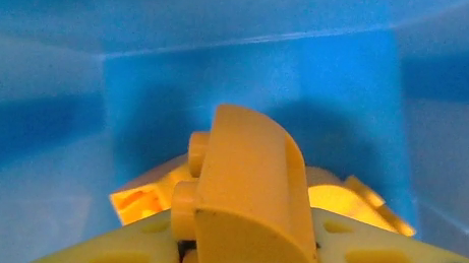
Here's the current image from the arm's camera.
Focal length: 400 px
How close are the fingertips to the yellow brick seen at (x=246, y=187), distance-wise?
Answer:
Close to 34 mm.
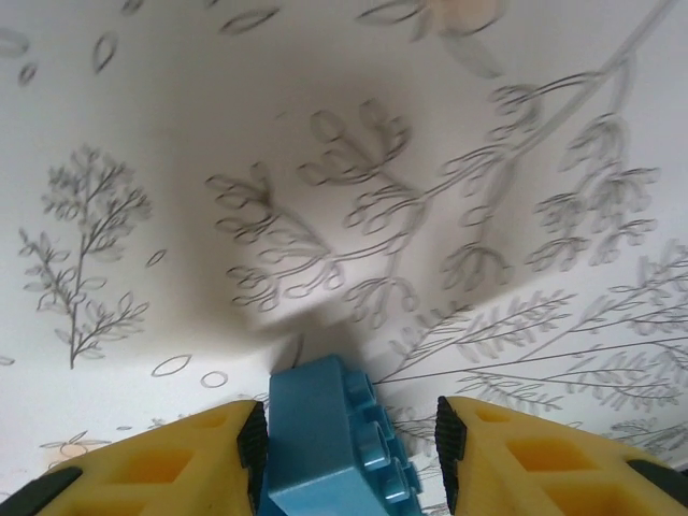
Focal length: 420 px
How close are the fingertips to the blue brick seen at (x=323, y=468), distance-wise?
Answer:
Close to 12 mm.
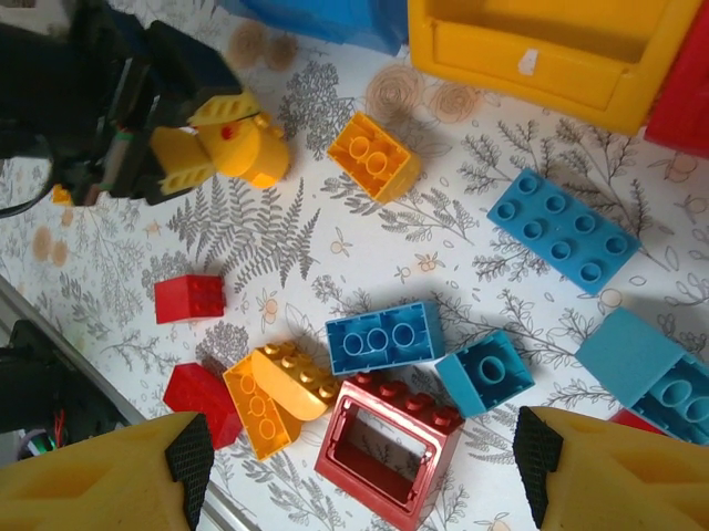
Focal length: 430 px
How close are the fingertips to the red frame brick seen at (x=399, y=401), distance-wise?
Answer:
Close to 143 mm.
